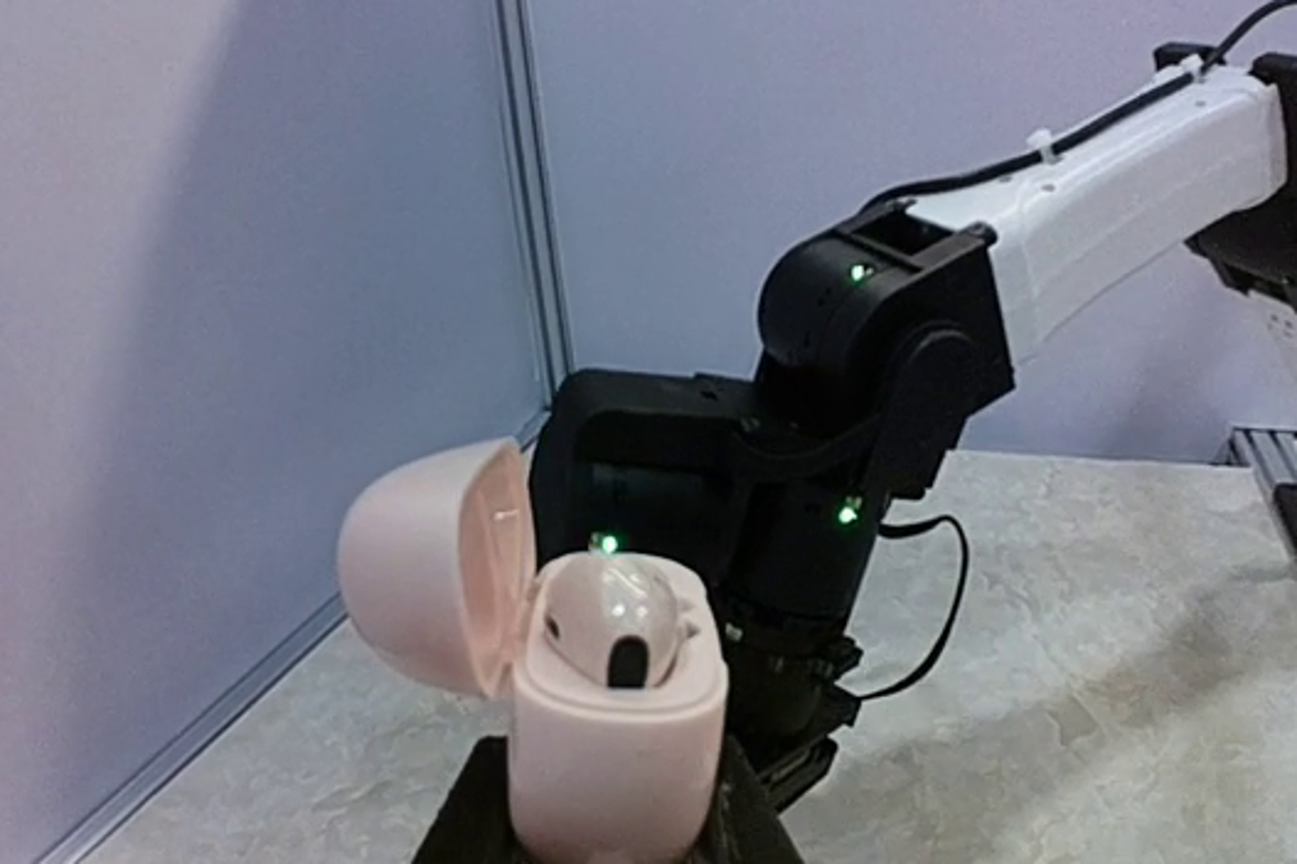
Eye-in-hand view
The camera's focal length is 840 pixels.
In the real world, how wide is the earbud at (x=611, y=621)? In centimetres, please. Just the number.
1.2

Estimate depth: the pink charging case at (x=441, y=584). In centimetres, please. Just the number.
6.9

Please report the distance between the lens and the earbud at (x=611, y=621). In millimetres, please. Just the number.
72

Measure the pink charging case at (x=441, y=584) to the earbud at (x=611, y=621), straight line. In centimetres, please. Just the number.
1.5

